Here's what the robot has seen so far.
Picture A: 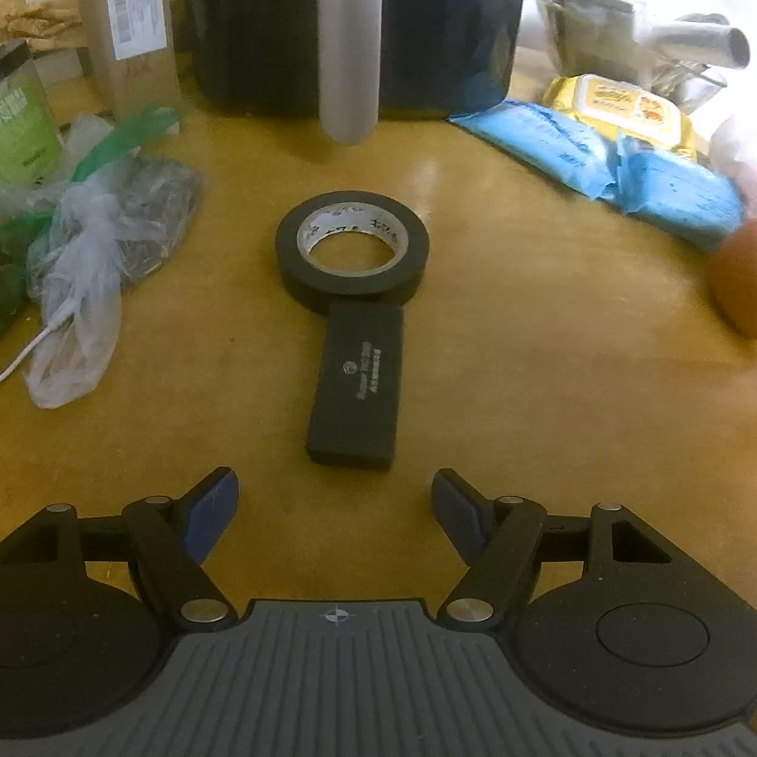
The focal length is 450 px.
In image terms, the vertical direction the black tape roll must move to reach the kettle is up.
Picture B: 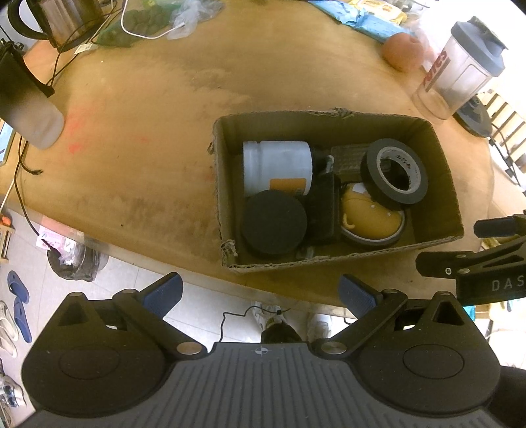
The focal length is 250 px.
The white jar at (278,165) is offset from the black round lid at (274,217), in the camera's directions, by 4 mm right, 45 mm up and 3 mm forward.
